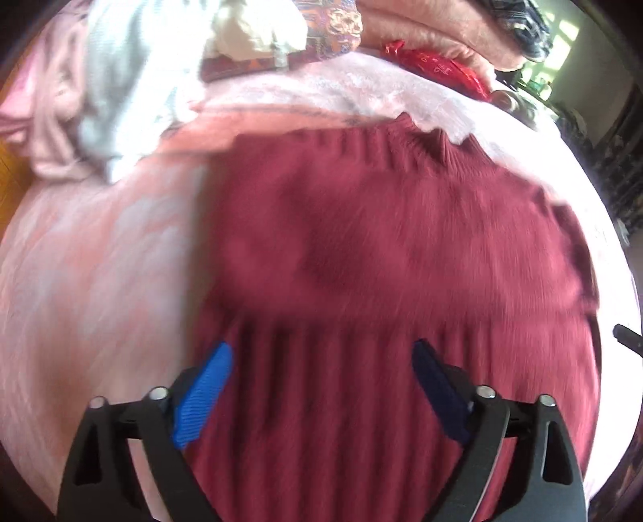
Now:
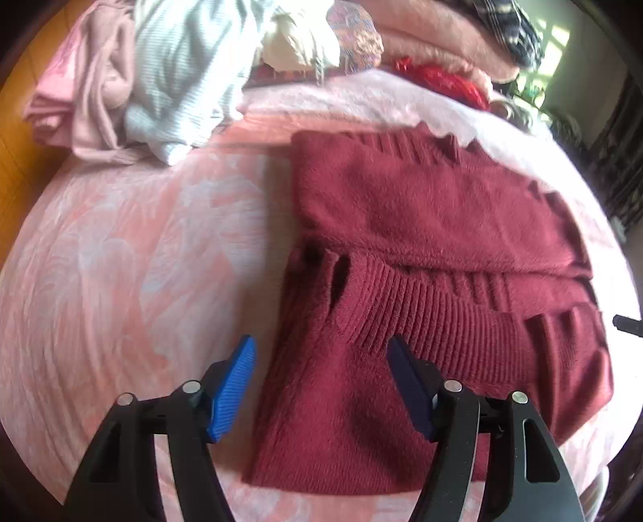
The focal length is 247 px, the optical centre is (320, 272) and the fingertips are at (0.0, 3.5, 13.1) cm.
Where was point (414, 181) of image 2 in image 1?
[377, 198]
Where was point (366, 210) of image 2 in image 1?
[302, 242]
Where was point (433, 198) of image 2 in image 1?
[401, 221]
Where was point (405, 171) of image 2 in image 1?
[366, 184]
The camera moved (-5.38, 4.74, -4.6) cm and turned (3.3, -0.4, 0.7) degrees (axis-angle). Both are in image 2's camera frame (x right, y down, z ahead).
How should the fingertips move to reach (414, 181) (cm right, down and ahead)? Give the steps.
In image 1: (377, 198)
Lens distortion: too large to triangulate
Estimated depth: about 23.6 cm
Right of the camera: about 10.0 cm
Down from the camera: about -9.7 cm
Offset = (right, down, depth) - fingertips = (10.0, -9.7, 23.6) - (0.0, 3.5, 13.1) = (10.0, -13.2, 10.5) cm
Between the fingers? no
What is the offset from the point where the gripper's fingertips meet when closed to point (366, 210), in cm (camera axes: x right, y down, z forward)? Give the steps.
In image 1: (302, 242)
Lens distortion: small
Without the rotation = (302, 242) rotated by (-3.3, 0.4, -0.7) degrees = (304, 257)
Disparity in x = 304 - 366 = -62 px
Pixels from centre = 304 - 320 = -16 px
Depth = (focal length * move right - pixels from centre * move ahead) / disparity = (247 * (-5.38) - (-16) * (-4.6)) / (-62) = (-1328.86 - 73.6) / (-62) = -1402.46 / (-62) = 22.6 cm
Right of the camera: about 4.3 cm
Down from the camera: about -5.9 cm
Offset = (right, down, depth) - fingertips = (4.3, -5.9, 22.6) - (0.0, 3.5, 13.1) = (4.3, -9.4, 9.5) cm
Between the fingers? no
